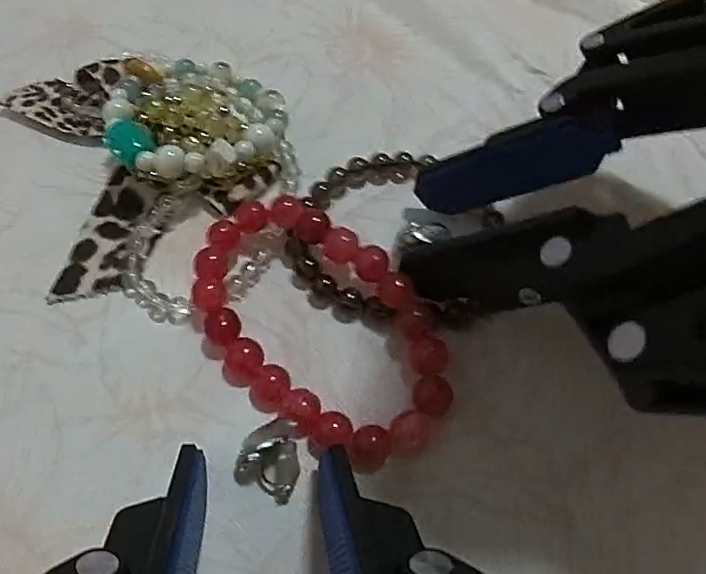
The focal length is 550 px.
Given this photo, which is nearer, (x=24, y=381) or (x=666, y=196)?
(x=24, y=381)

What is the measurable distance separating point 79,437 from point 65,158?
100mm

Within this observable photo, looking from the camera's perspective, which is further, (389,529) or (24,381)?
(24,381)

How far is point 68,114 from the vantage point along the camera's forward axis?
0.177 meters

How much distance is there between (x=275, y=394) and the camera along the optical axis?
0.430 ft

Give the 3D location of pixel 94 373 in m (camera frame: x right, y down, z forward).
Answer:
(-0.067, 0.022, 0.131)

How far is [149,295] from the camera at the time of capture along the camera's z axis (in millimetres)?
144

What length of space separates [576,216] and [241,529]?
0.100 meters

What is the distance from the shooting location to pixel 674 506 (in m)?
0.121

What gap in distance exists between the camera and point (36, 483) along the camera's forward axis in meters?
0.113

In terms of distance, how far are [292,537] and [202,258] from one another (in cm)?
7.8

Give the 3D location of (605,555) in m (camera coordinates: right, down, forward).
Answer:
(0.066, 0.064, 0.115)

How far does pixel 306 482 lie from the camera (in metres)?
0.121

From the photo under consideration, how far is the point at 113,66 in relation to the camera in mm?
176

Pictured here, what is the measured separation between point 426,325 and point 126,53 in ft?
0.525

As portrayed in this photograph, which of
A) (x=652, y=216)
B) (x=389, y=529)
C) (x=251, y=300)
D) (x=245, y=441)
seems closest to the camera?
(x=389, y=529)

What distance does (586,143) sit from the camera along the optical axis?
12.7 cm

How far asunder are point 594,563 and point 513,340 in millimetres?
63

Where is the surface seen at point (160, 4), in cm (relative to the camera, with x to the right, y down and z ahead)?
(-8.0, -12.9, 21.1)

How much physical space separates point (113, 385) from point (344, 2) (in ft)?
0.599

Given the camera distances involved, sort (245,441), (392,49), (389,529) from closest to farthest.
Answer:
(389,529)
(245,441)
(392,49)

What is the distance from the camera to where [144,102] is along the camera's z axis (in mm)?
161

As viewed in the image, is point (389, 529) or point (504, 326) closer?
point (389, 529)
